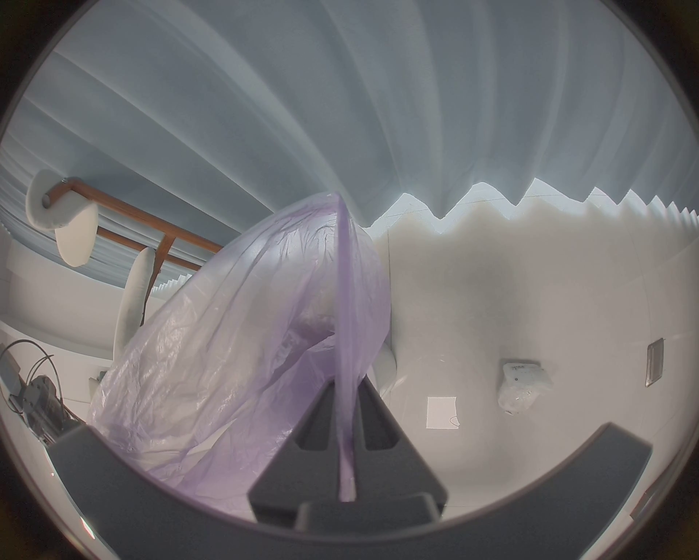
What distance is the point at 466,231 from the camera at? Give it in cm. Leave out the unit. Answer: 43.4
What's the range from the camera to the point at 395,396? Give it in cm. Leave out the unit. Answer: 39.8
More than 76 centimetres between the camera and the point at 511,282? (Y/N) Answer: N
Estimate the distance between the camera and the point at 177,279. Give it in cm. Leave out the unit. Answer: 115.9
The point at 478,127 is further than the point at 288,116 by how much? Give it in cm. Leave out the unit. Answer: 4.7
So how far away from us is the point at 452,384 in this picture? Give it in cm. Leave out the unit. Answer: 35.4
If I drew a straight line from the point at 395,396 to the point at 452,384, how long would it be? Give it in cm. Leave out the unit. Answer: 13.5
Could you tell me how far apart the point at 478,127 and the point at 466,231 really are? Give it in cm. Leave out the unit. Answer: 25.1
